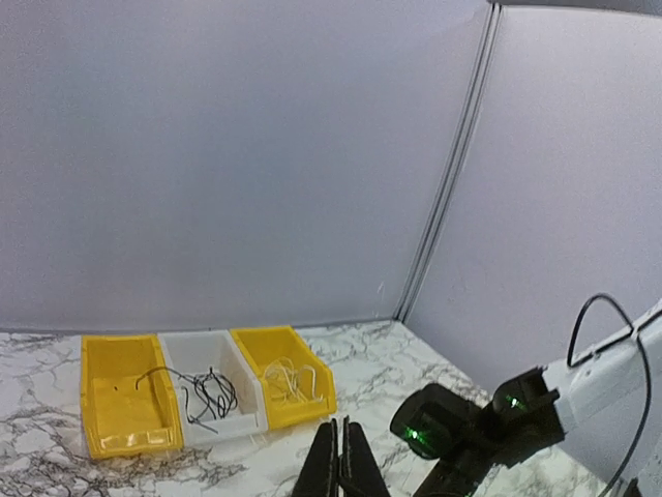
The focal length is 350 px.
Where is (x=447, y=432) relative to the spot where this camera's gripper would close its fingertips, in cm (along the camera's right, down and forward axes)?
(10.6, 11.9, 20.7)

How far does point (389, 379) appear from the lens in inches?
26.53

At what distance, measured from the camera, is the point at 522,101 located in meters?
0.713

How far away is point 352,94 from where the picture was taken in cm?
65.1

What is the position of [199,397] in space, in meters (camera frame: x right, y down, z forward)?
(-0.215, 0.220, 0.484)

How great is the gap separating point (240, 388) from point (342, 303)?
0.421m

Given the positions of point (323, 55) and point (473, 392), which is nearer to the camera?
point (323, 55)

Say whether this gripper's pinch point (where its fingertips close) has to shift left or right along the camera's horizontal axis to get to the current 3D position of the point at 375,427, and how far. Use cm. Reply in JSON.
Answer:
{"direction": "right", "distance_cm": 6.3}

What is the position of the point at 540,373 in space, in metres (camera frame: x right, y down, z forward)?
(0.206, 0.120, 0.301)

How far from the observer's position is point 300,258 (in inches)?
29.27

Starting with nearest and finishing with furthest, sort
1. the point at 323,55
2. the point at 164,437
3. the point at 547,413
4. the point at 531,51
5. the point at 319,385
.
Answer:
the point at 547,413 < the point at 164,437 < the point at 319,385 < the point at 323,55 < the point at 531,51

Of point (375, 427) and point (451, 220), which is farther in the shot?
point (451, 220)

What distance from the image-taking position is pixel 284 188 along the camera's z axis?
659mm

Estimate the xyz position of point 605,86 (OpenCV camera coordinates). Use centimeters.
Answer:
(57.5, -36.2, 53.6)

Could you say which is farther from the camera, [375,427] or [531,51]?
[531,51]

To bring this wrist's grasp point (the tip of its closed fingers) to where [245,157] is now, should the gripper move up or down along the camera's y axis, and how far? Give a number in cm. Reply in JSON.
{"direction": "up", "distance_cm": 22.7}

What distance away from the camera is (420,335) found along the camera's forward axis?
95.9 centimetres

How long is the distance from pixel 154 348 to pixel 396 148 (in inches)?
25.02

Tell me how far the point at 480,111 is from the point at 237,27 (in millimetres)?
638

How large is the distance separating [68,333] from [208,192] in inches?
14.72

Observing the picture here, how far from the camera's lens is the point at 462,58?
763 millimetres

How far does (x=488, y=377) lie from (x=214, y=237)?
0.698 metres

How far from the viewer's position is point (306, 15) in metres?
0.534

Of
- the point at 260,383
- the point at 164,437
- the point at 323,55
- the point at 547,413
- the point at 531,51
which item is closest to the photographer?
the point at 547,413

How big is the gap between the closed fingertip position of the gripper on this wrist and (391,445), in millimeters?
480

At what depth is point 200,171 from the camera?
558 mm

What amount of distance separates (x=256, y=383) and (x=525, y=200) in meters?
0.678
